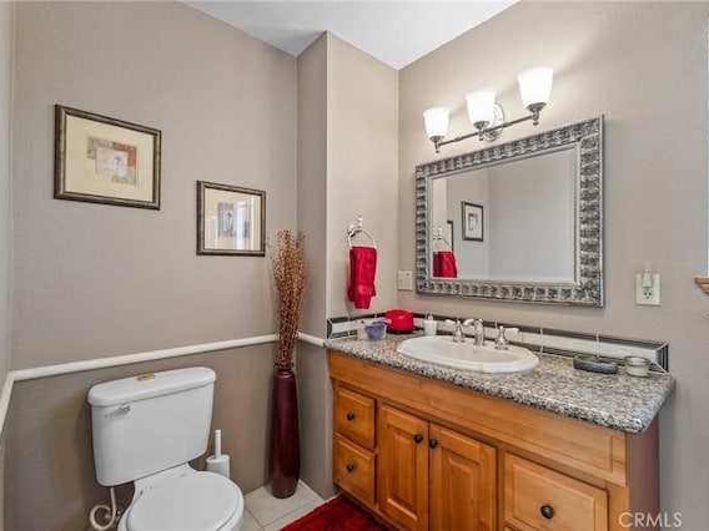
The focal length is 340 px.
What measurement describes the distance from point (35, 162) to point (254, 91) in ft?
3.48

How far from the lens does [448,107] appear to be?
195 centimetres

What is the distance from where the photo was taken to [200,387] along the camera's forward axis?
1.51 m

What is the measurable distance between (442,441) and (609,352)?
2.49ft

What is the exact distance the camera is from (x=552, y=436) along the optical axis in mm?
1033

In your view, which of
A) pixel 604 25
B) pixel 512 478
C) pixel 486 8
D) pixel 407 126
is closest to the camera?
pixel 512 478

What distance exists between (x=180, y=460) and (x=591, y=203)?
6.70 feet

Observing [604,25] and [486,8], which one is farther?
[486,8]

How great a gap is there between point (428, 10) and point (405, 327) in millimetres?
1655

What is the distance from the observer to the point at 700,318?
118 cm

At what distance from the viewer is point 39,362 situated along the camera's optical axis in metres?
1.30

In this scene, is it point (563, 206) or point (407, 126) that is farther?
point (407, 126)

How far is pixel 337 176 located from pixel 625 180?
129cm

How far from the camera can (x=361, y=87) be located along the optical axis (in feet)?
6.60

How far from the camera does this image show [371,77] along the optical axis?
2.07 m

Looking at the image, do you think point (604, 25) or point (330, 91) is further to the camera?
point (330, 91)

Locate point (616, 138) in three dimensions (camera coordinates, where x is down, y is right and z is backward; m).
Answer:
(-0.51, 1.04, -1.37)

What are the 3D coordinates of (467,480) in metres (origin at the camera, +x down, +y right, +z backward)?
(0.79, 0.42, -1.26)

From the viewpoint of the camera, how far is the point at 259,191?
1.91m

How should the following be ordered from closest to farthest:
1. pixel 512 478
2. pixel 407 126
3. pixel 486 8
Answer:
pixel 512 478, pixel 486 8, pixel 407 126

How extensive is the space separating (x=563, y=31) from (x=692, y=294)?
1209mm

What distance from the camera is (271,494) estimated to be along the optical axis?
187cm

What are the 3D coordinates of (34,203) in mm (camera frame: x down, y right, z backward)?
(-236, -1220, -1296)
